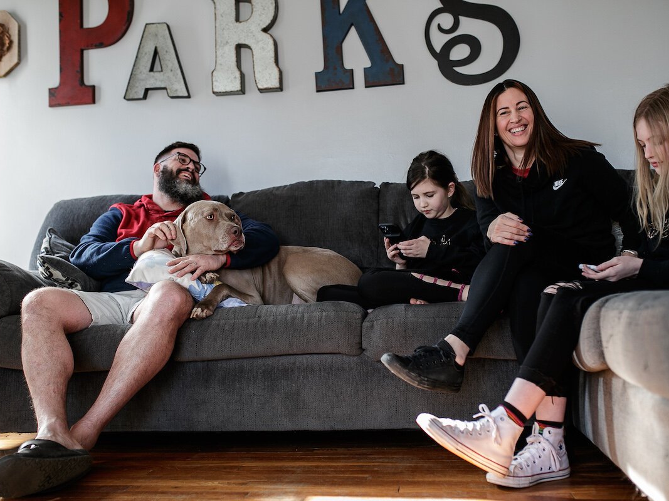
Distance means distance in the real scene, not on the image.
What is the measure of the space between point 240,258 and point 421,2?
1.62 metres

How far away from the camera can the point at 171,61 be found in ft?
10.8

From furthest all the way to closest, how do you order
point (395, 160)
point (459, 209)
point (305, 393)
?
point (395, 160), point (459, 209), point (305, 393)

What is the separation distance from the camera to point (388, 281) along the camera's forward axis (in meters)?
2.16

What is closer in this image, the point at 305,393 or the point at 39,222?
the point at 305,393

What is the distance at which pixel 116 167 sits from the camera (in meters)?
3.39

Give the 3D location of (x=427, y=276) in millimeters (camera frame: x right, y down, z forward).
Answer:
(322, 90, 2137)

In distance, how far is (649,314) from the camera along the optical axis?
1098 mm

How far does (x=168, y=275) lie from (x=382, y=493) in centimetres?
113

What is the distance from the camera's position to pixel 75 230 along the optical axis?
9.51 feet

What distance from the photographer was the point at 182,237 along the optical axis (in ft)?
7.93

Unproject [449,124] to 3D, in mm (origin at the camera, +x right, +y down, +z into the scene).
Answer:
(568, -619, 3050)

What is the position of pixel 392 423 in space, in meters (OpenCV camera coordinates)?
(0.18, 0.54, 1.92)

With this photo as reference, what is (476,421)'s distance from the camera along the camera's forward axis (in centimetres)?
150

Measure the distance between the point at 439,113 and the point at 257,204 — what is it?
1.01 metres

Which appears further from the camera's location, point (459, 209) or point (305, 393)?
point (459, 209)

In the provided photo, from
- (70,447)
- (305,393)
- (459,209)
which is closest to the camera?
(70,447)

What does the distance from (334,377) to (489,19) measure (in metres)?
1.98

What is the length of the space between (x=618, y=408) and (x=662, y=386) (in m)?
0.35

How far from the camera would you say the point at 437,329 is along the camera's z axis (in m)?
1.89

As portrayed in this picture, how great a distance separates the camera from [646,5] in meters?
2.89

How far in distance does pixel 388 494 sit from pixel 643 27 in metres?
2.52

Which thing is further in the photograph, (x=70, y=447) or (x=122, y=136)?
(x=122, y=136)
